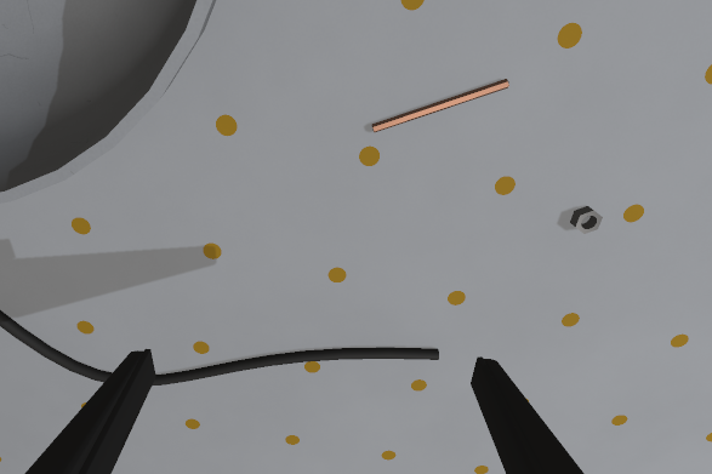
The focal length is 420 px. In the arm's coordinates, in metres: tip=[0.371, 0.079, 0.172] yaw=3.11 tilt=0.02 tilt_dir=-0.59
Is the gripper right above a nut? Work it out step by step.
Nut: pixel (590, 223)
Where the gripper would land: (321, 222)
Offset right in the picture: about 0.115 m
Offset up in the picture: about 0.005 m
Picture right, in the arm's axes = (cos(yaw), sin(yaw)) = (cos(3.11), sin(3.11)) = (-1.000, 0.032)
Picture up, in the arm's axes = (-sin(yaw), cos(yaw)) = (-0.032, -1.000)
Move = offset right * picture right + offset up * picture up = 0.115 * (-1.000, 0.032) + 0.005 * (-0.032, -1.000) = (-0.115, -0.001) m
Target = tip + move = (0.371, 0.079) + (-0.115, -0.001) = (0.256, 0.078) m
Length of the move = sqrt((-0.115)^2 + (-0.001)^2) = 0.115 m
Lined up (within 0.02 m)? 0.115 >= 0.02, so no
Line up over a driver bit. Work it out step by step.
Driver bit: pixel (440, 106)
Where the gripper would land: (321, 222)
Offset right in the picture: about 0.044 m
Offset up in the picture: about 0.051 m
Picture right, in the arm's axes = (cos(yaw), sin(yaw)) = (cos(3.11), sin(3.11)) = (-1.000, 0.032)
Picture up, in the arm's axes = (-sin(yaw), cos(yaw)) = (-0.032, -1.000)
Move = offset right * picture right + offset up * picture up = 0.044 * (-1.000, 0.032) + 0.051 * (-0.032, -1.000) = (-0.046, -0.050) m
Target = tip + move = (0.371, 0.079) + (-0.046, -0.050) = (0.325, 0.029) m
Length of the move = sqrt((-0.046)^2 + (-0.050)^2) = 0.068 m
Lined up before the move (within 0.02 m)? 0.068 >= 0.02, so no
